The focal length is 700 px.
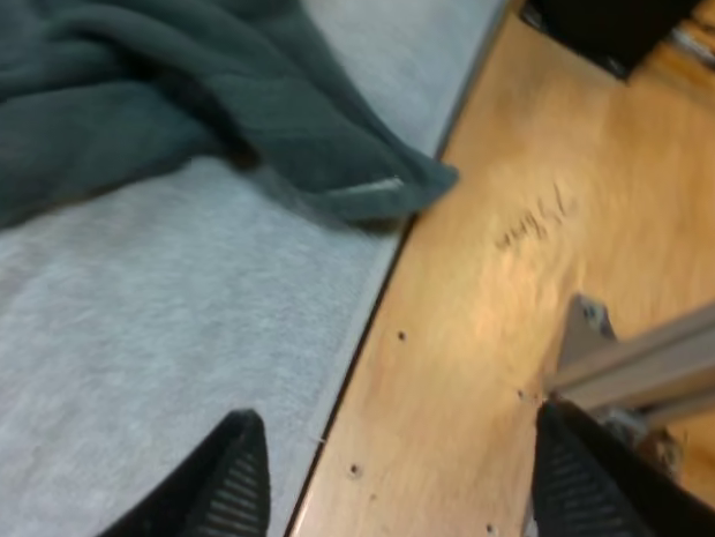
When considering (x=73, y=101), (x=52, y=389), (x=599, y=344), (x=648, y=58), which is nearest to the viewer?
(x=52, y=389)

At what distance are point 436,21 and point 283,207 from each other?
0.546ft

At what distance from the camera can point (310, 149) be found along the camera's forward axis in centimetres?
30.3

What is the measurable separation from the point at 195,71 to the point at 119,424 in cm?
14.6

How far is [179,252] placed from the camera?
306 mm

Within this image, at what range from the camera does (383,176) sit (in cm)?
31.5

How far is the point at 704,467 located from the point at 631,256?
118 millimetres

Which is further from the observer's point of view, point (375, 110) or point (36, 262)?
point (375, 110)

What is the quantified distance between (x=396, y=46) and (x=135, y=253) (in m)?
0.193

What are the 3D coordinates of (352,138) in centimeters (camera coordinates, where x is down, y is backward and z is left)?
(-5.7, -30.8, 0.2)

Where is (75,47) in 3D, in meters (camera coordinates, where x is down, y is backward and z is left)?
(-0.095, -0.310, 0.122)

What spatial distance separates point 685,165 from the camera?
1.463 feet

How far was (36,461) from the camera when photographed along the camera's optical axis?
0.257 m

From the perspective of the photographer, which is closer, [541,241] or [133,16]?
[133,16]

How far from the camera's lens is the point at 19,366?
26.7 centimetres

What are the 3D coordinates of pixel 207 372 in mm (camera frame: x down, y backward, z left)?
(43, -289, 62)

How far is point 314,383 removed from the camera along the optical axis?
11.92 inches

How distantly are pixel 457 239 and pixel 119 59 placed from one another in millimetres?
179

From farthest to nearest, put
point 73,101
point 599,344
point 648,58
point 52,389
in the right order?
point 648,58, point 599,344, point 73,101, point 52,389

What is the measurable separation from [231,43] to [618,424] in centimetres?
23.6

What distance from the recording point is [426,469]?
0.304m

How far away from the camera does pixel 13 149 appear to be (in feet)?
0.954

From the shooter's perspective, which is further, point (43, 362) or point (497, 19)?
point (497, 19)
